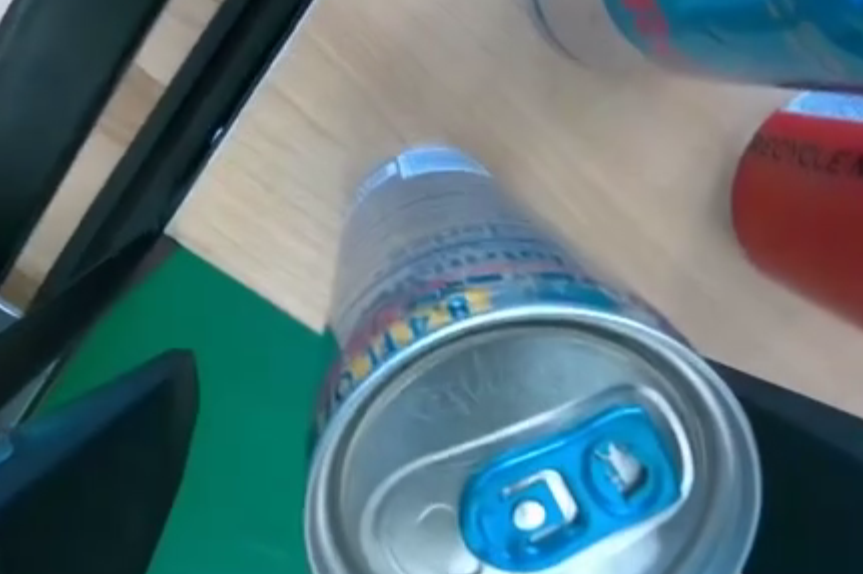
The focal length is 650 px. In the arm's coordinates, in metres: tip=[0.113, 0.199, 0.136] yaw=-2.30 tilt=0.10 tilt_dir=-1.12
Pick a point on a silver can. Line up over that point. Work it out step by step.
Silver can: at (535, 487)
Where the gripper would land: (433, 380)
Offset right in the image ~ 0.007 m
Offset up in the image ~ 0.003 m
Image right, in the arm's axes = (cos(yaw), sin(yaw)) = (cos(-2.30), sin(-2.30)) = (-0.666, -0.746)
Image up, in the arm's axes = (-sin(yaw), cos(yaw)) = (0.746, -0.666)
Move = offset right * image right + offset up * image up = 0.007 * (-0.666, -0.746) + 0.003 * (0.746, -0.666) = (-0.002, -0.007) m
Target = tip + move = (0.113, 0.199) + (-0.002, -0.007) = (0.111, 0.192) m
Length of the move = sqrt((-0.002)**2 + (-0.007)**2) = 0.007 m
Lined up already (within 0.02 m)? 0.007 < 0.02, so yes
